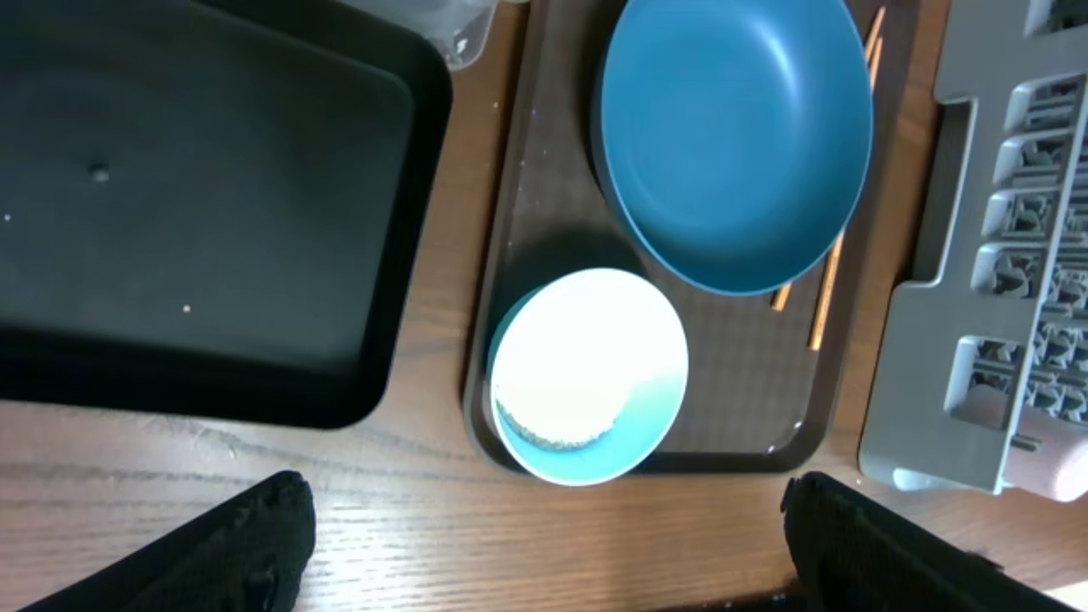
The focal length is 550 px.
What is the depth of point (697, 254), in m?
0.357
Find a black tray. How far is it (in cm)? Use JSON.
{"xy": [187, 203], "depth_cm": 25.2}
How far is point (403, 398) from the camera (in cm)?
30.5
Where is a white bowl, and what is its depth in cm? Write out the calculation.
Pixel: (590, 378)
Endpoints: (587, 269), (587, 485)
Size in pixels = 485 - 269 = 216 px
Physical size ≈ 12.4 cm
Depth = focal length × physical size / size in pixels = 550 × 12.4 / 216 = 31.6 cm
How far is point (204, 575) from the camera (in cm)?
6.9
